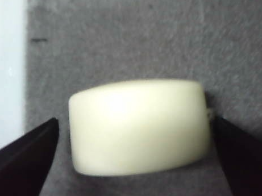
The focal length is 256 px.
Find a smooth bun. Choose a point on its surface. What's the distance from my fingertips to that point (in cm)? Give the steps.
Where the fingertips would meet: at (137, 126), depth ≈ 12.3 cm
Smooth bun: at (140, 125), depth ≈ 9.4 cm
Forward = object depth - fingertip depth = 9.4 - 12.3 = -2.9 cm
Right of the fingertips ≈ 0.1 cm
Down from the fingertips ≈ -0.7 cm
Straight-line distance = sqrt(forward^2 + right^2 + down^2) = sqrt((-2.9)^2 + 0.1^2 + (-0.7)^2) = 3.0 cm
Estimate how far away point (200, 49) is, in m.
0.137
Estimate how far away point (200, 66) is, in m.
0.135
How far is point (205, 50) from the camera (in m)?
0.137
